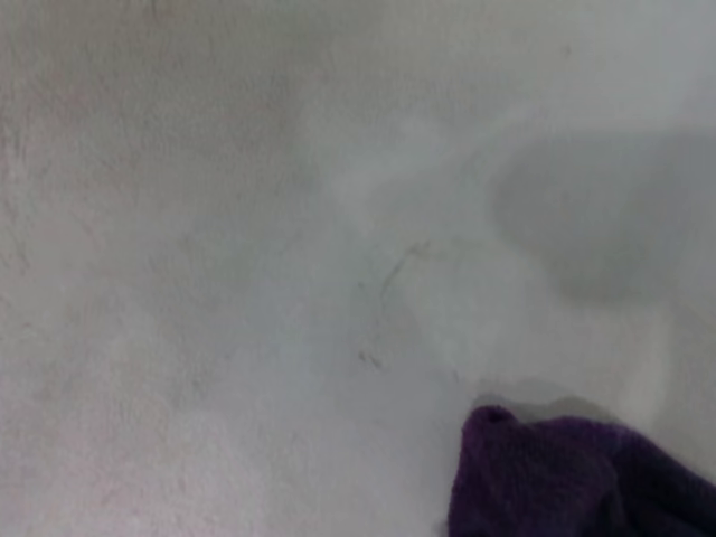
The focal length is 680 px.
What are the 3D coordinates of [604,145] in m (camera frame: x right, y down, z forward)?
(0.077, -0.040, 0.219)

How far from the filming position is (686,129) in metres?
0.222

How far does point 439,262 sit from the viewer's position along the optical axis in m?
0.210

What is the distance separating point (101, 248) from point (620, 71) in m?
0.174

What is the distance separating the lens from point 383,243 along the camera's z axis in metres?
0.210

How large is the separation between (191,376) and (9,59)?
0.378ft

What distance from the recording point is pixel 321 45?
0.718ft

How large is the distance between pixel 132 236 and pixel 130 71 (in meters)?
0.053

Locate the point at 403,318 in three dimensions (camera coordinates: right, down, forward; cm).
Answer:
(1.2, 1.5, 20.7)

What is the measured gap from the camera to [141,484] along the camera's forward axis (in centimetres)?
19.5

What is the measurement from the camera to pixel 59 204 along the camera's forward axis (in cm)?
20.6

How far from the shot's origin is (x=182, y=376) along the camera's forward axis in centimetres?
20.0

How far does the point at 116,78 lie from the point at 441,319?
0.126 m

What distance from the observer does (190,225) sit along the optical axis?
0.207 metres

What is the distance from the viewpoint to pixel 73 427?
0.644 feet

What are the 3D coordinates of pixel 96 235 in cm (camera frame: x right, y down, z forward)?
(-8.1, -1.0, 20.5)

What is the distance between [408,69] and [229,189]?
0.227ft

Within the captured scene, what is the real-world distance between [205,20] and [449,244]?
4.17 inches
